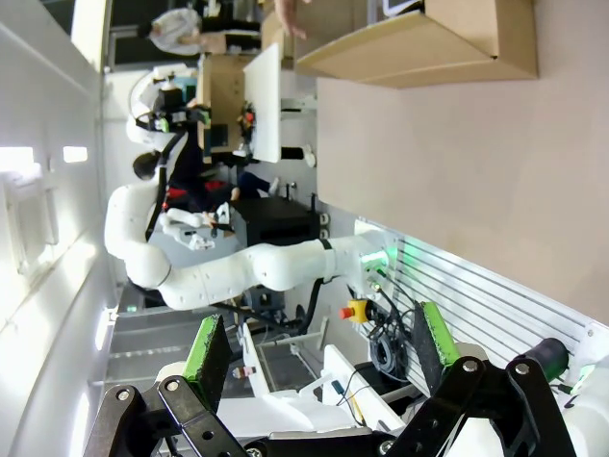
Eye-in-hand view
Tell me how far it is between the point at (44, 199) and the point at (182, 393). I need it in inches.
Just about 131.9 in.
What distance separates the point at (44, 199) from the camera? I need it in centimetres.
Approximately 252.4 cm.
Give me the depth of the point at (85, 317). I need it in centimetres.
341.2 cm or so.
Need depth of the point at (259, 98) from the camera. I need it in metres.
About 1.864 m.
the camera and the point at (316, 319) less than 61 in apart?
no
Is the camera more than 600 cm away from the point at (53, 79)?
no
